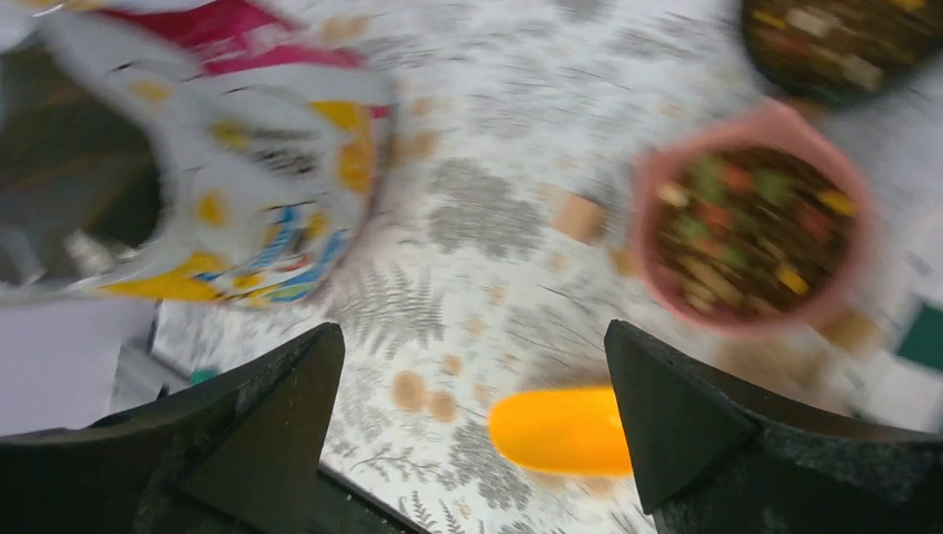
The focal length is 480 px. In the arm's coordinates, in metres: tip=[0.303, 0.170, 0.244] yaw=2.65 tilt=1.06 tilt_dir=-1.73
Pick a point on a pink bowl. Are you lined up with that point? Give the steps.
Pink bowl: at (771, 127)
Going straight down, the gripper lands at: (643, 321)
Error right in the picture ≈ 0.086 m
Error up in the picture ≈ 0.110 m
Picture right, in the arm's axes = (cos(yaw), sin(yaw)) = (cos(2.65), sin(2.65)) = (-0.882, 0.472)
Picture up, in the arm's axes = (-sin(yaw), cos(yaw)) = (-0.472, -0.882)
Move = error right · picture right + error up · picture up = 0.086 · (-0.882, 0.472) + 0.110 · (-0.472, -0.882) = (-0.128, -0.056) m
New position = tip + move = (0.303, 0.170) + (-0.128, -0.056) = (0.175, 0.114) m
Length of the move = √((-0.128)² + (-0.056)²) = 0.140 m
Lined up (within 0.02 m)? 0.140 ≥ 0.02, so no
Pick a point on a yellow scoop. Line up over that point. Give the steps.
Yellow scoop: at (555, 427)
Going straight down, the gripper lands at: (643, 321)
Error right in the picture ≈ -0.060 m
Error up in the picture ≈ -0.078 m
Picture right, in the arm's axes = (cos(yaw), sin(yaw)) = (cos(2.65), sin(2.65)) = (-0.882, 0.472)
Picture up, in the arm's axes = (-sin(yaw), cos(yaw)) = (-0.472, -0.882)
Move = error right · picture right + error up · picture up = -0.060 · (-0.882, 0.472) + (-0.078) · (-0.472, -0.882) = (0.090, 0.040) m
New position = tip + move = (0.303, 0.170) + (0.090, 0.040) = (0.393, 0.210) m
Length of the move = √(0.090² + 0.040²) = 0.098 m
Lined up already (within 0.02 m)? 0.098 ≥ 0.02, so no
